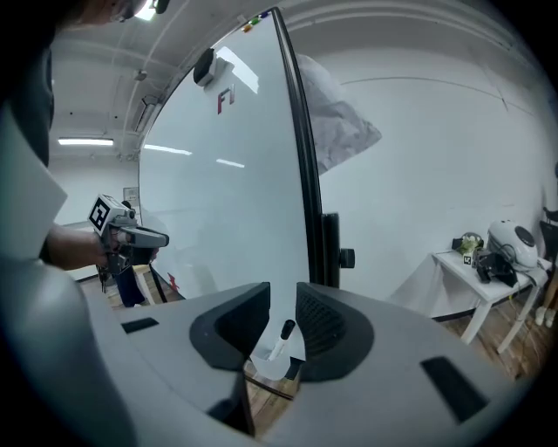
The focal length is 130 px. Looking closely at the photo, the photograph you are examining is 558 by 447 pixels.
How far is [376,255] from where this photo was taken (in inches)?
7.12

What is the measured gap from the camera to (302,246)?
0.586 ft

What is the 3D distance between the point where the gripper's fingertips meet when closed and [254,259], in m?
0.123

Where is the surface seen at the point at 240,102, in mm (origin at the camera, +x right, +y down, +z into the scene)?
(-76, -216, 188)

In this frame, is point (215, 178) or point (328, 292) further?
point (215, 178)

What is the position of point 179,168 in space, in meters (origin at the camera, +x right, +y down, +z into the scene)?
(-0.293, -0.150, 0.306)

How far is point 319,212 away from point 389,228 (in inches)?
4.66

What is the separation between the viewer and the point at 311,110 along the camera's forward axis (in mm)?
158

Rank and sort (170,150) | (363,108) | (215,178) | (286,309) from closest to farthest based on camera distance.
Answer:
1. (363,108)
2. (286,309)
3. (215,178)
4. (170,150)

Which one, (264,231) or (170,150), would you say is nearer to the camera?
(264,231)

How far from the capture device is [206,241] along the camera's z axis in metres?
0.281

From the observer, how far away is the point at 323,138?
0.543 feet

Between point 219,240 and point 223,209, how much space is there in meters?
0.069

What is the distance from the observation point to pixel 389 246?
17.1 centimetres

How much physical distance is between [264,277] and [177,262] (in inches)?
15.83

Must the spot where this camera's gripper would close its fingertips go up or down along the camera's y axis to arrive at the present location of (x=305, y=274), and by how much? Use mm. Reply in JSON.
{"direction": "down", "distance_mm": 26}

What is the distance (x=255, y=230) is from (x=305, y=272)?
0.101 meters

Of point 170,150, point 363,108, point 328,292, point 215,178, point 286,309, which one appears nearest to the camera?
point 328,292

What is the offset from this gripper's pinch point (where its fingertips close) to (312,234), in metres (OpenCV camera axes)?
(0.046, -0.036, 0.055)

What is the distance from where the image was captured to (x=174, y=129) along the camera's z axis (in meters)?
0.309

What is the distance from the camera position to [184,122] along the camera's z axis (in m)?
0.278

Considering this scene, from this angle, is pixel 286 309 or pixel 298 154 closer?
pixel 298 154

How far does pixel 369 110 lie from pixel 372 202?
0.138 meters

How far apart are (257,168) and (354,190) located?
0.487 ft

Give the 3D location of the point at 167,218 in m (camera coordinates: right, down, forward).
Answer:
(-0.408, -0.007, 0.385)

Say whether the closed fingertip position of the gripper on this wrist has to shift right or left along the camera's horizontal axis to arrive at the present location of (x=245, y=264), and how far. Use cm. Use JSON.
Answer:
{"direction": "left", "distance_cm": 6.0}

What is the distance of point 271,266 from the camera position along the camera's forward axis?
207 mm
